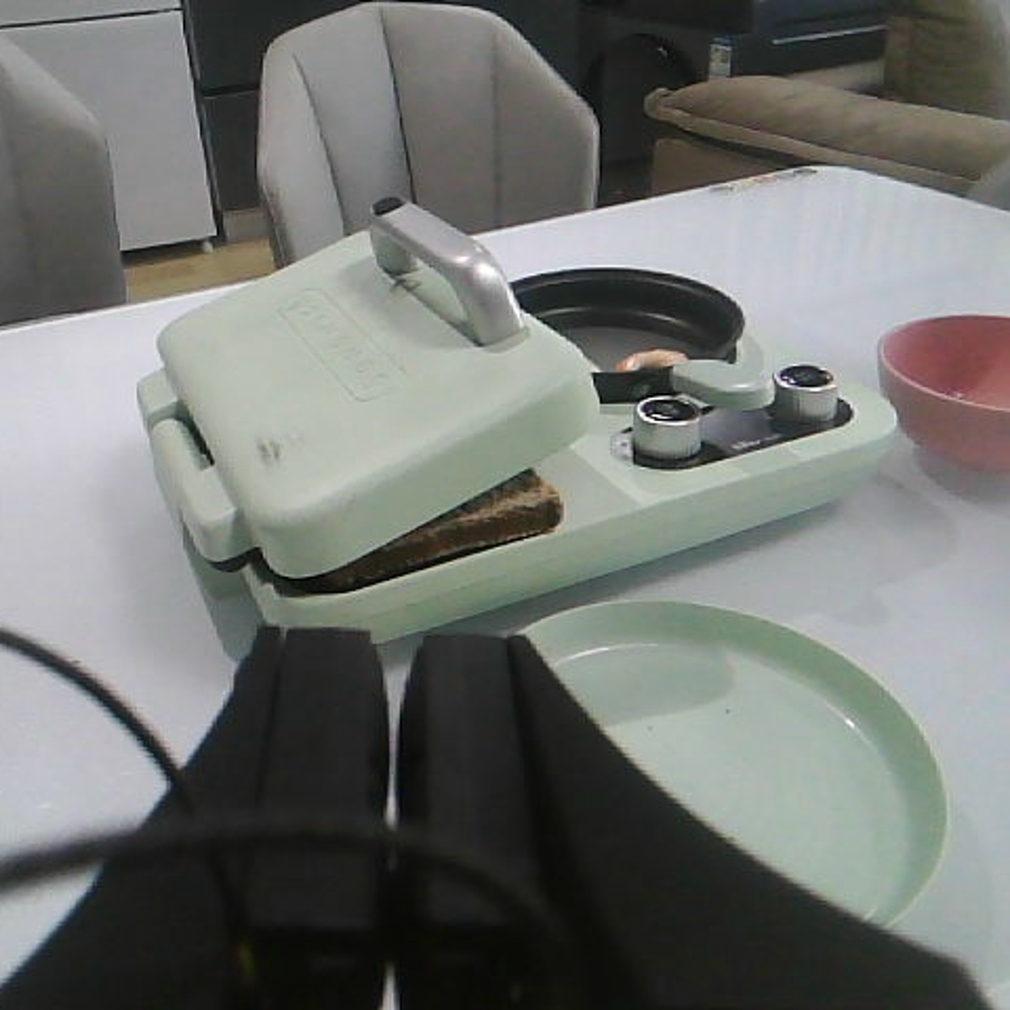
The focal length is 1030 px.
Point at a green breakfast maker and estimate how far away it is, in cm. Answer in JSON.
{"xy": [533, 455], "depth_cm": 44.2}
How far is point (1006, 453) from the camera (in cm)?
54.4
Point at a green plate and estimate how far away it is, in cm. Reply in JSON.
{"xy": [722, 758], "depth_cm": 41.4}
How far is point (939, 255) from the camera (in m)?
0.897
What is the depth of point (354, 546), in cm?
42.6
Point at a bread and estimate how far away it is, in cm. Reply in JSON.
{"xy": [447, 533], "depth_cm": 44.4}
